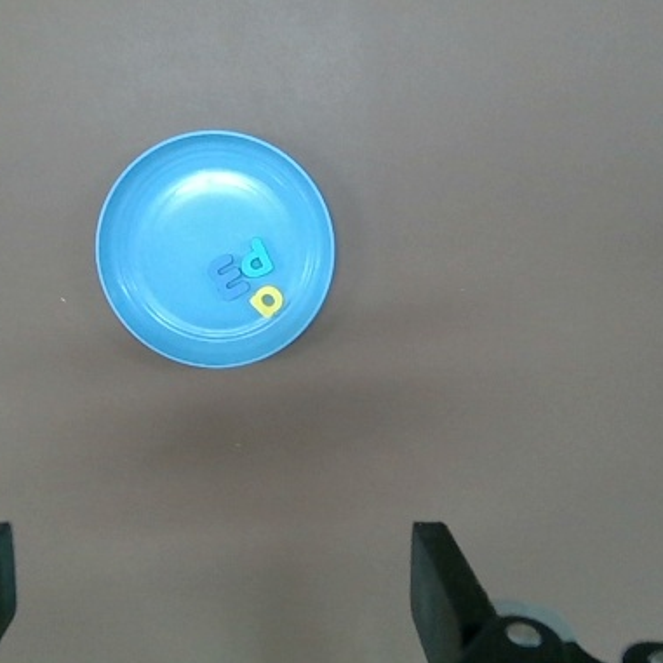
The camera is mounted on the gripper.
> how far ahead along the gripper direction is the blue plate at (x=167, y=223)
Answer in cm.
Measured along the approach axis, the fingertips are short of the blue plate at (x=167, y=223) by 41.3 cm.
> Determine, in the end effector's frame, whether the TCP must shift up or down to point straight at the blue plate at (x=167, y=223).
For pointing at the blue plate at (x=167, y=223), the required vertical shift in the end effector's frame is up.
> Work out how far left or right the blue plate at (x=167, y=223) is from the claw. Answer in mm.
Laterally, the blue plate at (x=167, y=223) lies away from the gripper tips by 66 mm left.
